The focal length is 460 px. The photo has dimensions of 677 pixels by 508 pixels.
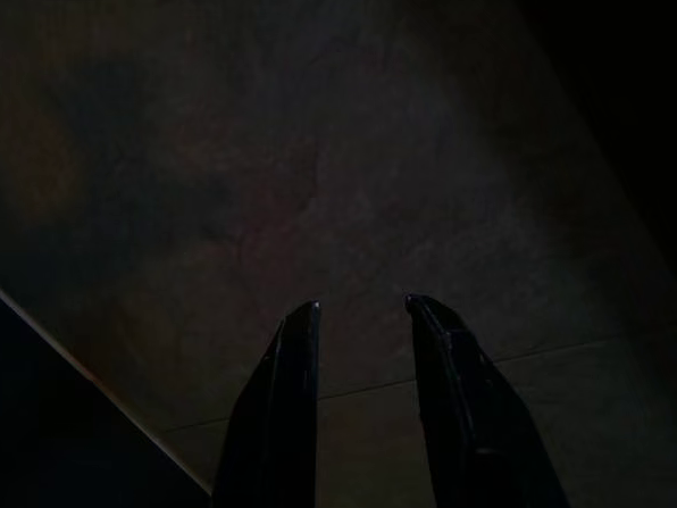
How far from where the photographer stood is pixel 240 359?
1.195 ft

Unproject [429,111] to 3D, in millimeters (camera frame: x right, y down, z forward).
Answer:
(46, -72, 233)

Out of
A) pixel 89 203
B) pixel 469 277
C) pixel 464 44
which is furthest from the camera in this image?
pixel 89 203

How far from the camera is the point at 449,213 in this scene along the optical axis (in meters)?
0.255

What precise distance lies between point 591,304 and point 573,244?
0.037 meters

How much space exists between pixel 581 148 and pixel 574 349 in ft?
0.387

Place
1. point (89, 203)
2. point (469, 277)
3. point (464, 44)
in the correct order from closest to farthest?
point (464, 44), point (469, 277), point (89, 203)

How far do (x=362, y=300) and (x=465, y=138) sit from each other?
0.121 metres

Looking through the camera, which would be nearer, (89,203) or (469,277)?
(469,277)

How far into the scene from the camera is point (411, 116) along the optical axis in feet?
0.782

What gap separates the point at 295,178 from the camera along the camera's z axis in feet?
0.915

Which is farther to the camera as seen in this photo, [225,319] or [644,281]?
[225,319]

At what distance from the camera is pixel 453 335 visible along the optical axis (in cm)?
8.7

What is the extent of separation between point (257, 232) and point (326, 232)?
4.9cm

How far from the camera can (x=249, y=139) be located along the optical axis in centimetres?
27.5

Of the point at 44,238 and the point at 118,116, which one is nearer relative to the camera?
the point at 118,116

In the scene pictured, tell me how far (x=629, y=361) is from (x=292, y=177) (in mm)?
215

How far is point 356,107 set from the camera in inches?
9.72

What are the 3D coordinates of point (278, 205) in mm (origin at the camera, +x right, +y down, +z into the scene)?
(-38, -31, 291)

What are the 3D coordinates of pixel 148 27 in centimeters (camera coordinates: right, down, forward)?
(-10.8, -12.8, 25.6)

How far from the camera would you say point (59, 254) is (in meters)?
0.375

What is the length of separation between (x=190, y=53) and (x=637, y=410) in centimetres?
32.7

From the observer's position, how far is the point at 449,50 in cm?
21.6
